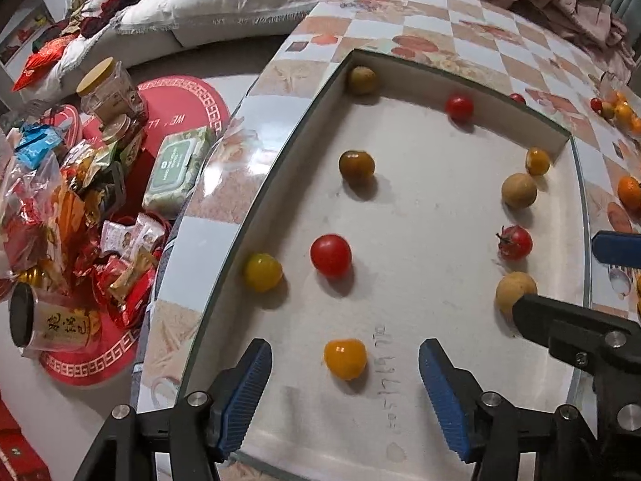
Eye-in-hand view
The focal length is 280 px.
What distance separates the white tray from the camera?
Roughly 13.5 cm from the viewpoint.
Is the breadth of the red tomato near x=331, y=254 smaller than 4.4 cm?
yes
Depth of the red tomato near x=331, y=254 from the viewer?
14.4 cm from the camera.
